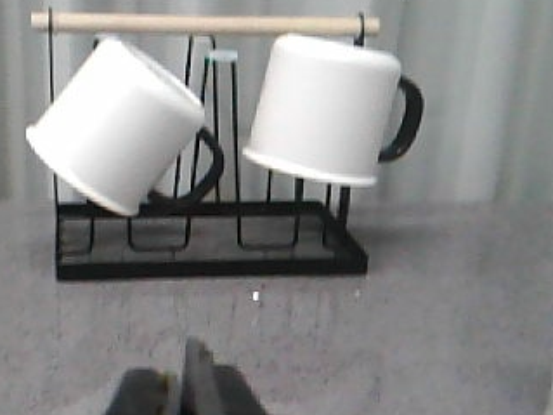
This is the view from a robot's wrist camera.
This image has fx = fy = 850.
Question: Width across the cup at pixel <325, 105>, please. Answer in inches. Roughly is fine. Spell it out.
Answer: Three inches.

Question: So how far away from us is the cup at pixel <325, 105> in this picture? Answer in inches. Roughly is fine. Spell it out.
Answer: Twenty-one inches.

